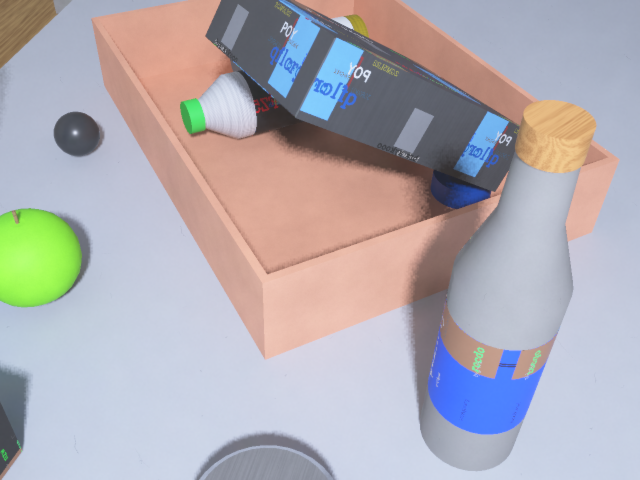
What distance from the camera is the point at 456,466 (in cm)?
43.6

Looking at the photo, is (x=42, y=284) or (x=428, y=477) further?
(x=42, y=284)

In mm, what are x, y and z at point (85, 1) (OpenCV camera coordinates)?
(-292, -297, 897)

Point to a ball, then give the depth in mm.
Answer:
(76, 133), 631 mm

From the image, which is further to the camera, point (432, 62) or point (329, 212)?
point (432, 62)

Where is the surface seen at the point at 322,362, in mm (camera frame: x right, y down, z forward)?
(2, 84, 493)

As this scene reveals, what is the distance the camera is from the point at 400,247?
1.599ft

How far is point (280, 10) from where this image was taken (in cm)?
49.2

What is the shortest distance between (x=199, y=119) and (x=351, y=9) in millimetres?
286

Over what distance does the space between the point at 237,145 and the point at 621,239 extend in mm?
347

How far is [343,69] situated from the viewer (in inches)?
17.94

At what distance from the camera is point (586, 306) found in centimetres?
53.9

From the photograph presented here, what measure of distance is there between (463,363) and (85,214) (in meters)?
0.36

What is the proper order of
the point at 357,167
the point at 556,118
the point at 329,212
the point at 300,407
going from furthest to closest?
the point at 357,167 → the point at 329,212 → the point at 300,407 → the point at 556,118

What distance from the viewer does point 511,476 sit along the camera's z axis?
17.08 inches

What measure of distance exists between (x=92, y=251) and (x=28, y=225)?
0.267 ft

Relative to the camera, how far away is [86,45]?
0.81 metres

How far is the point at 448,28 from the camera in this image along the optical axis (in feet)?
2.87
